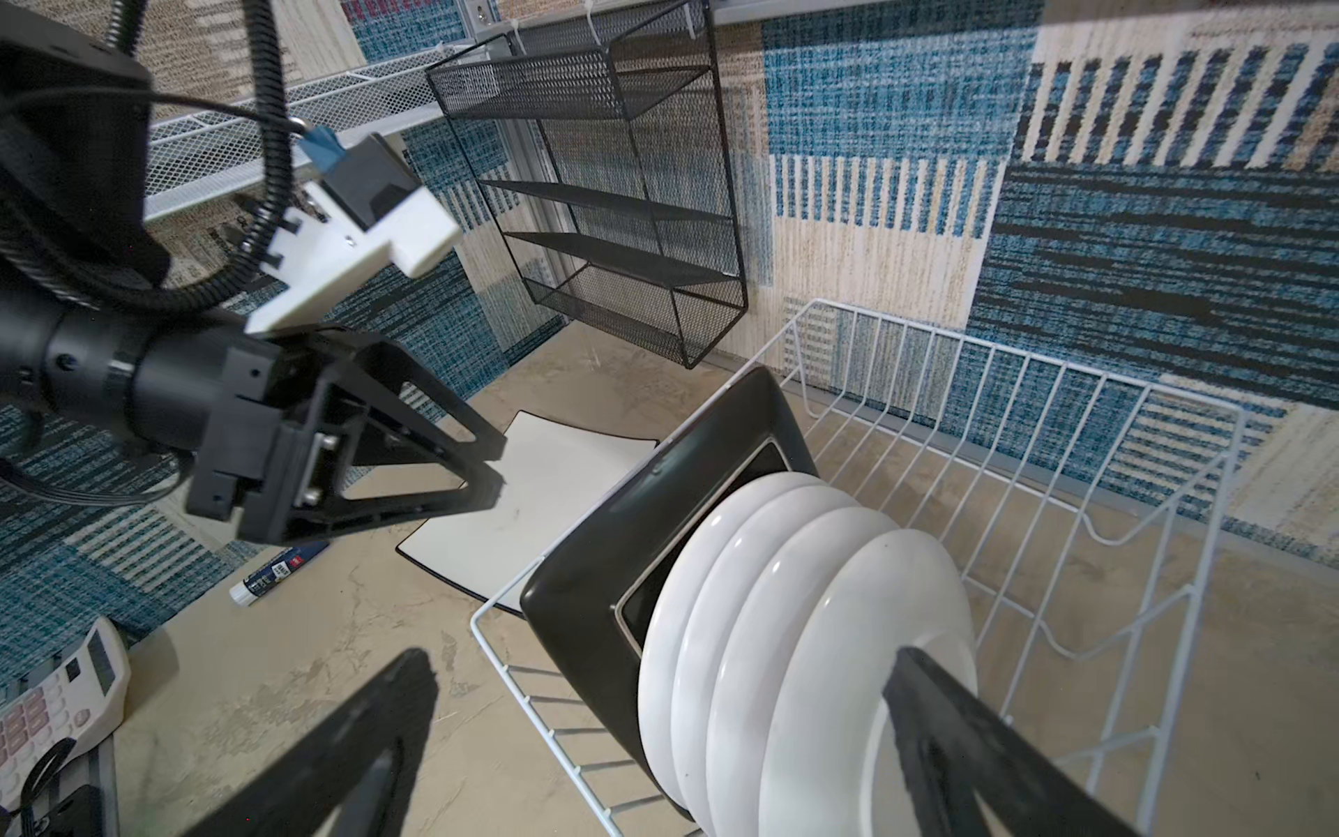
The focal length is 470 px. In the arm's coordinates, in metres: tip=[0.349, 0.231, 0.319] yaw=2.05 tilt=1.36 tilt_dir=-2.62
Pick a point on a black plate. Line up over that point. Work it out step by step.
Black plate: pixel (588, 600)
Going straight down, the gripper lands: below the picture
Error right in the picture ≈ -0.055 m
Error up in the picture ≈ 0.085 m
Picture right, in the arm's axes = (cos(yaw), sin(yaw)) = (cos(2.05), sin(2.05)) = (-0.461, 0.887)
Picture up, in the arm's axes = (-sin(yaw), cos(yaw)) = (-0.887, -0.461)
Move = error right · picture right + error up · picture up = -0.055 · (-0.461, 0.887) + 0.085 · (-0.887, -0.461) = (-0.050, -0.088) m
Goal = tip + move = (0.349, 0.231) + (-0.050, -0.088) = (0.299, 0.143) m
Distance to move = √((-0.050)² + (-0.088)²) = 0.101 m
Lined up before moving (within 0.02 m)? 0.101 ≥ 0.02, so no
